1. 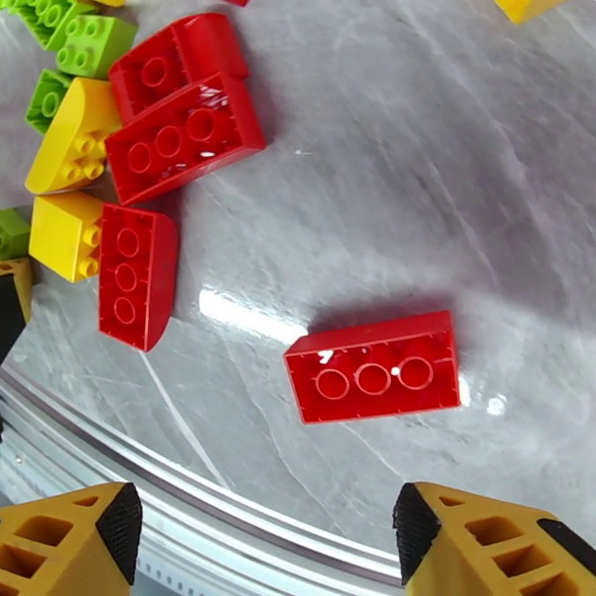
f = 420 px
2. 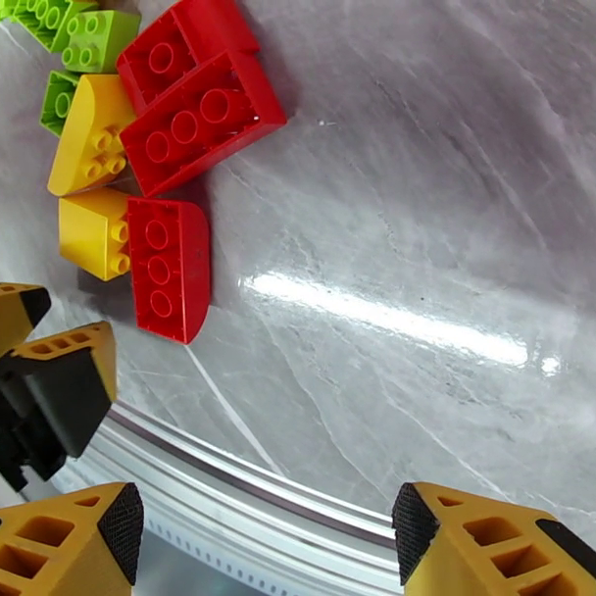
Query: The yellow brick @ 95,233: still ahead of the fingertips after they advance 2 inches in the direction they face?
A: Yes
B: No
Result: A: Yes
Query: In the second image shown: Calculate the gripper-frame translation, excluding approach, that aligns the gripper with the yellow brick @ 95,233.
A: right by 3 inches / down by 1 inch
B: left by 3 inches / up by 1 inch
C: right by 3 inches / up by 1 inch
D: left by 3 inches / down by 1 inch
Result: B: left by 3 inches / up by 1 inch
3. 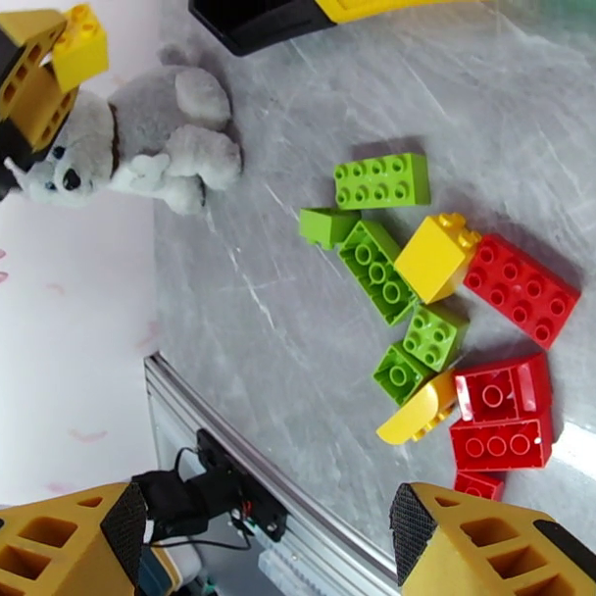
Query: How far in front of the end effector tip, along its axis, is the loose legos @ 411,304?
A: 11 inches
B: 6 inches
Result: B: 6 inches
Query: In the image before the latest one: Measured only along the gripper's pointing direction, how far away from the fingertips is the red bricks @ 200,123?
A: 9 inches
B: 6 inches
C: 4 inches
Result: C: 4 inches
